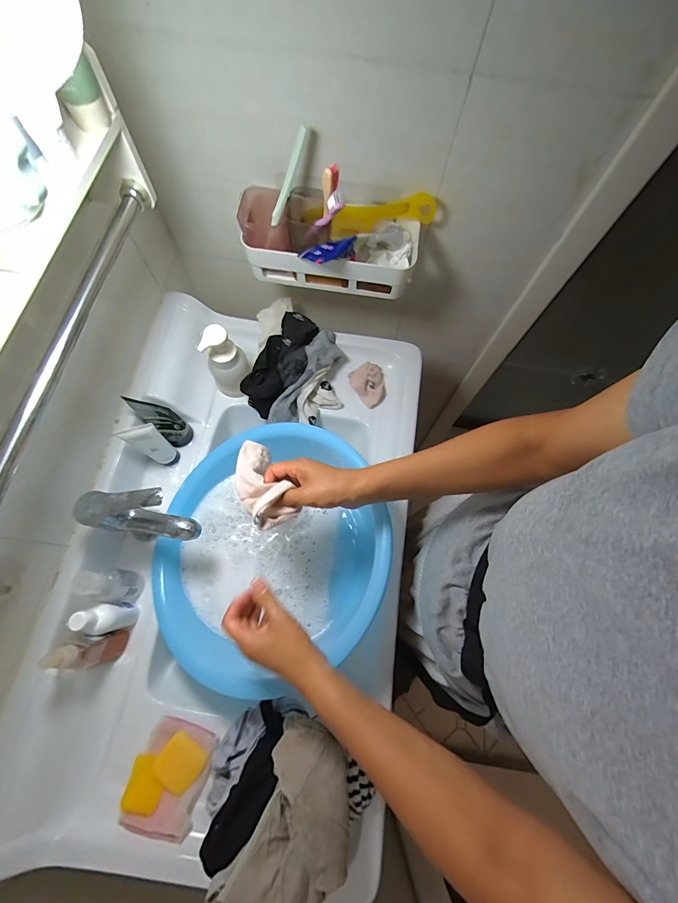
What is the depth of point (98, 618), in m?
0.477
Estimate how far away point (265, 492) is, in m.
0.436
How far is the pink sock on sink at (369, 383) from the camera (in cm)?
67.1
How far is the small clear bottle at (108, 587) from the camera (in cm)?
49.9
